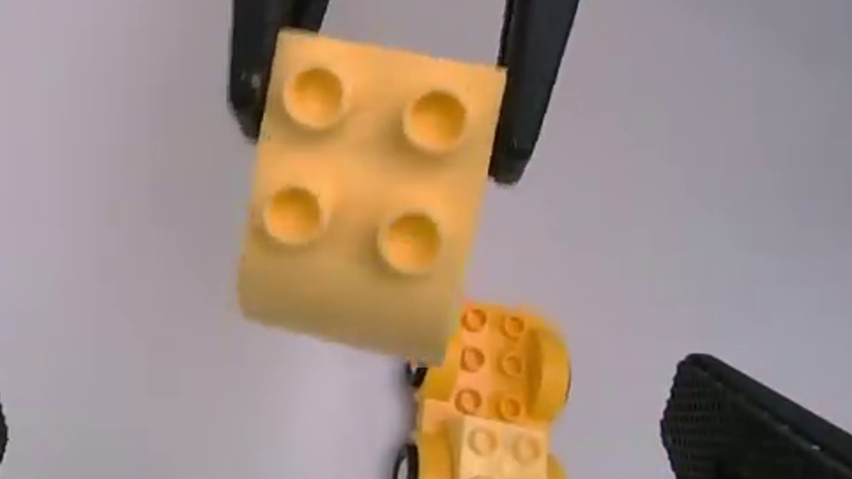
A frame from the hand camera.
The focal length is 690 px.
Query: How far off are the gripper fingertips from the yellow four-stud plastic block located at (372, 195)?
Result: 1.1 inches
